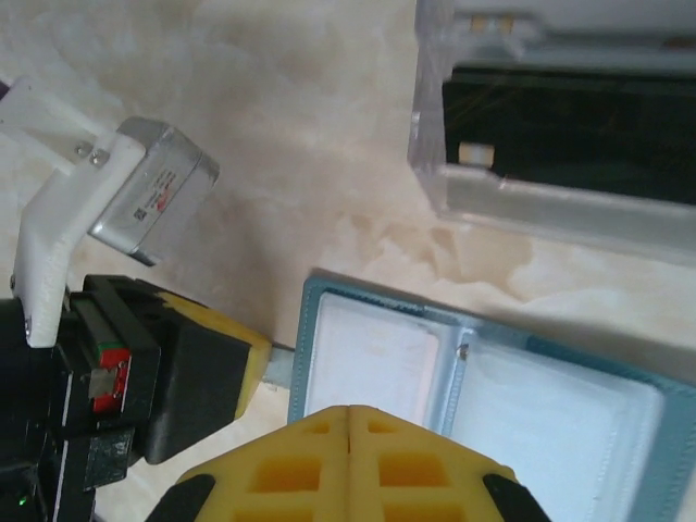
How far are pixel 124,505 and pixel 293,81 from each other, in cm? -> Roughly 30.9 centimeters in a straight line.
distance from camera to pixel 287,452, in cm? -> Looks like 7.1 centimeters.
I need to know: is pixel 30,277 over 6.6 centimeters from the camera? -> Yes
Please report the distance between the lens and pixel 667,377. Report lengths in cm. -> 14.4 centimeters, roughly.
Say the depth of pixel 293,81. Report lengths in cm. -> 19.5 centimeters from the camera.
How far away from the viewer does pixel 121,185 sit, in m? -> Estimated at 0.125 meters.
